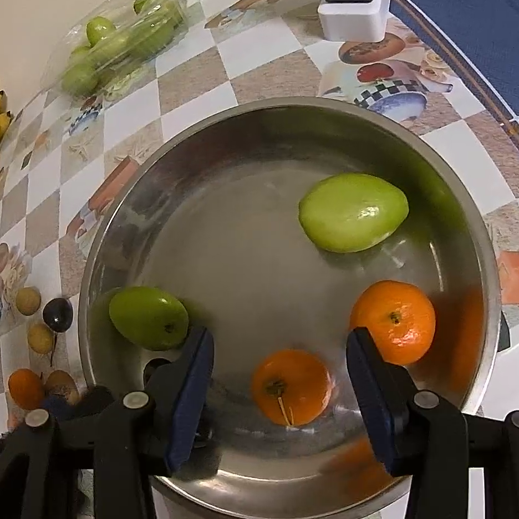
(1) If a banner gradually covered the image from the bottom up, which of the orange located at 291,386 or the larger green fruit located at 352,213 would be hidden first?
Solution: the orange
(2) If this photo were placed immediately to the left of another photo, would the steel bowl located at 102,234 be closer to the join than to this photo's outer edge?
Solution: no
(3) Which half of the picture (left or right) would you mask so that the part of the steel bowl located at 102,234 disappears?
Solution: left
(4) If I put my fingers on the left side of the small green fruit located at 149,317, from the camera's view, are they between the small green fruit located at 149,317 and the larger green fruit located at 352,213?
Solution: no
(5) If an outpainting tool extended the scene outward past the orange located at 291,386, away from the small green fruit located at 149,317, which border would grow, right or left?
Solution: right
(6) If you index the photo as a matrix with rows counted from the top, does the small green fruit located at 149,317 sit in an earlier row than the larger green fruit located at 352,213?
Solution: no
